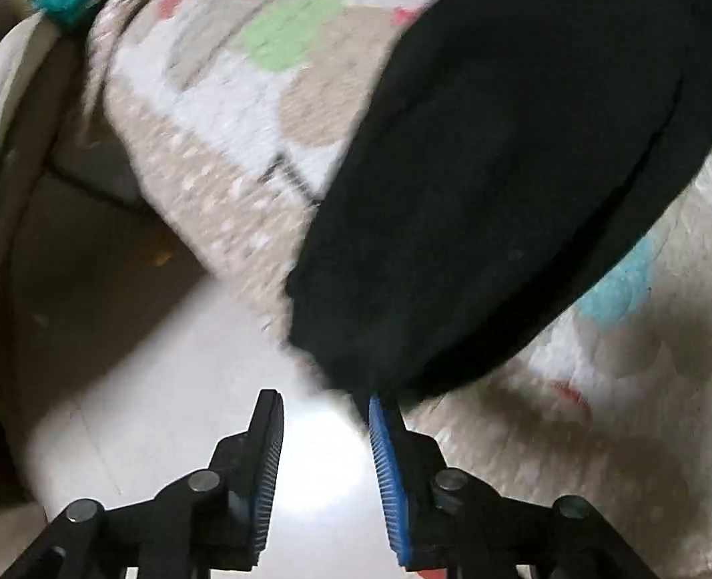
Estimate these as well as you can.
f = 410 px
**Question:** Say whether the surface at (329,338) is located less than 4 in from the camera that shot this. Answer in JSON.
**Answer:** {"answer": false}

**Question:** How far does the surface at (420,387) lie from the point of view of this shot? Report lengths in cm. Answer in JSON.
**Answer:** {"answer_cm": 20.1}

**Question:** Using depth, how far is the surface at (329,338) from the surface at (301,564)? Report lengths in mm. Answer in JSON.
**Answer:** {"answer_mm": 468}

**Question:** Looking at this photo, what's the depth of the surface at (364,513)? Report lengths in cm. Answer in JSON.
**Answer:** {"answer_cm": 50.0}

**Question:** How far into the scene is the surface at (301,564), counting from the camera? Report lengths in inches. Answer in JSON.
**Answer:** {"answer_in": 19.4}

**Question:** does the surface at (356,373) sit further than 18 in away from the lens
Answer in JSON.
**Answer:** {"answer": false}

